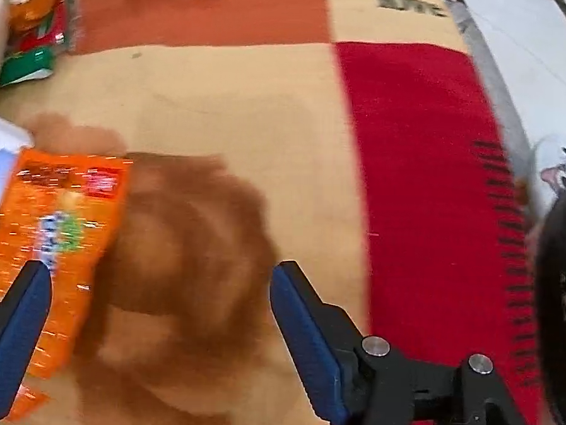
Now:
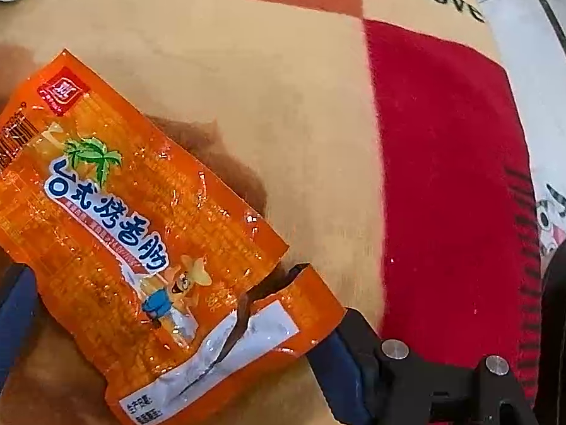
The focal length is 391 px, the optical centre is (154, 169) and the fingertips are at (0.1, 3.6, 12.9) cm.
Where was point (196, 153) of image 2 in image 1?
[206, 181]
